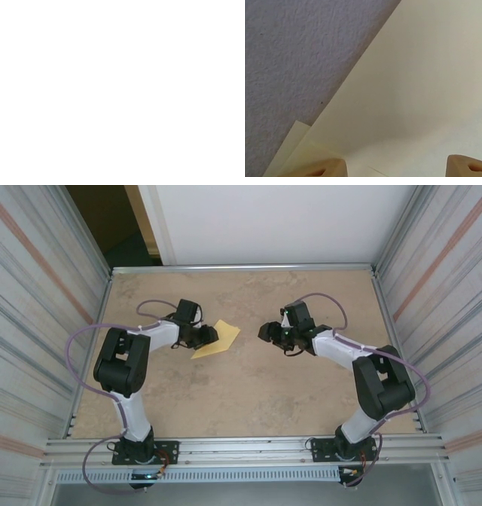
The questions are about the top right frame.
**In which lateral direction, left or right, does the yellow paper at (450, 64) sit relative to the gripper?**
right

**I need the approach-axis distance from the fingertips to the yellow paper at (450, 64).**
1.2 inches

